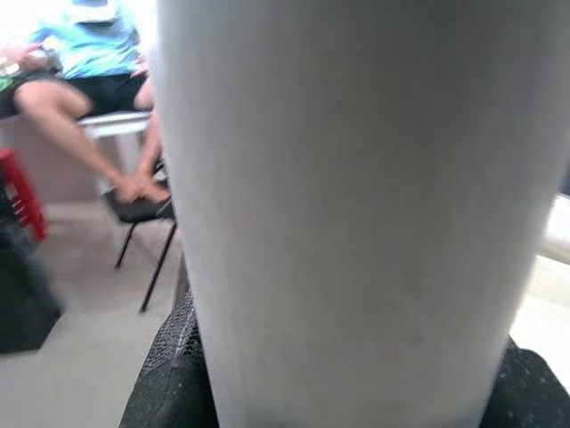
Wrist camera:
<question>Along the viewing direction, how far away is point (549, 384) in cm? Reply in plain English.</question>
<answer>Its depth is about 6.1 centimetres.</answer>
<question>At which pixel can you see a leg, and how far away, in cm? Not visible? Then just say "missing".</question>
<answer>(356, 215), 4.7 centimetres</answer>
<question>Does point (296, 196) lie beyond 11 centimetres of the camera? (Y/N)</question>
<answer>N</answer>
